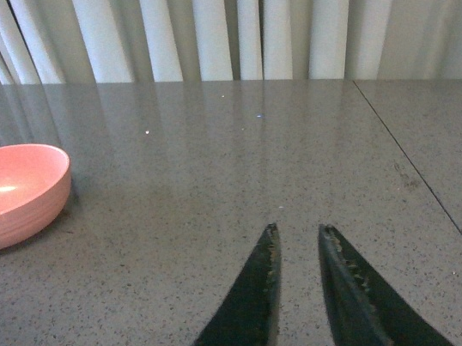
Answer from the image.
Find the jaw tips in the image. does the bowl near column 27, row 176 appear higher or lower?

Higher.

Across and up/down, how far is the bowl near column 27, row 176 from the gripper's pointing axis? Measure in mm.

265mm left, 138mm down.

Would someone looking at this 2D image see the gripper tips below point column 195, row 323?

No.

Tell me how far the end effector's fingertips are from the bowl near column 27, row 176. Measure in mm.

380mm.

